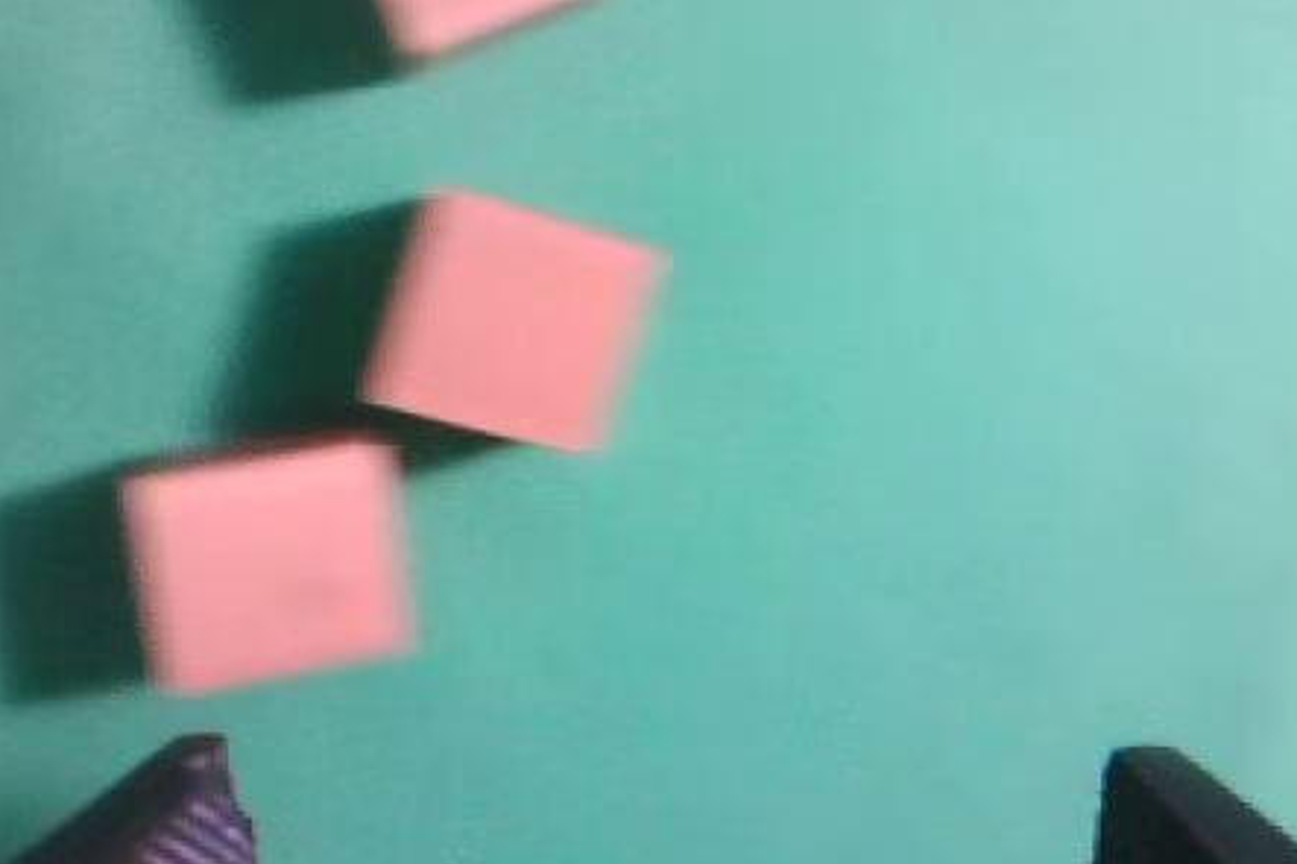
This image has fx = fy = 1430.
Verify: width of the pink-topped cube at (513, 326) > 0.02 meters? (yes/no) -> Yes.
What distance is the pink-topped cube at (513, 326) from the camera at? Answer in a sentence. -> By my estimate, the pink-topped cube at (513, 326) is 0.19 meters from the camera.
